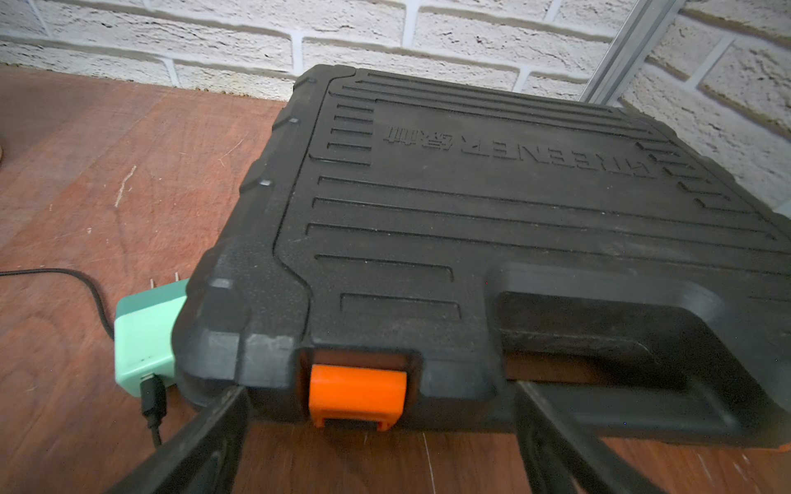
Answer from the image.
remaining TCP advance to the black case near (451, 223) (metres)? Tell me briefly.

Roughly 0.068 meters.

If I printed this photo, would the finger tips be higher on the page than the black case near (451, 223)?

No.

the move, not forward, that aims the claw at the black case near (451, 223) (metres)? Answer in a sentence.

I'd say 0.034 meters to the right and 0.033 meters up.

